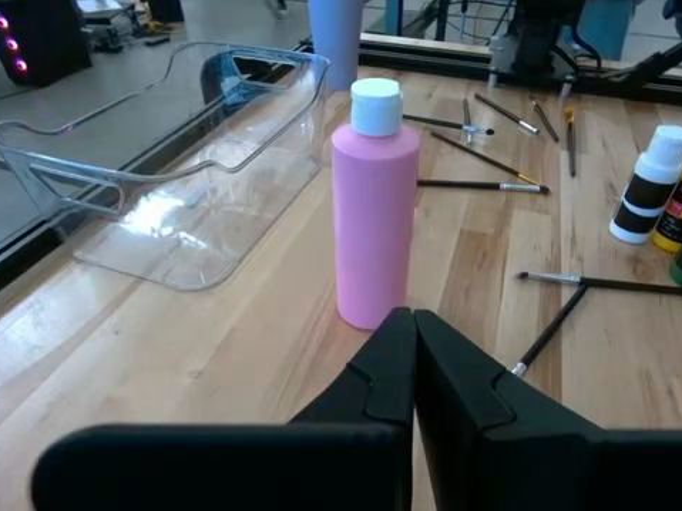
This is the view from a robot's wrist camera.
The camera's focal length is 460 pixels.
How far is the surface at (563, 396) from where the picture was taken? 0.276 m
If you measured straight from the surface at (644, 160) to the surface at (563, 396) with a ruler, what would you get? 0.213 m
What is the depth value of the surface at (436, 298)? 0.346 m
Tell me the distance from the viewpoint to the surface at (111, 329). 0.330 m
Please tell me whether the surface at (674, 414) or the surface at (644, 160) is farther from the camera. the surface at (644, 160)
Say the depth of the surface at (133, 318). 0.338 m
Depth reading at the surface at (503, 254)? 0.383 m
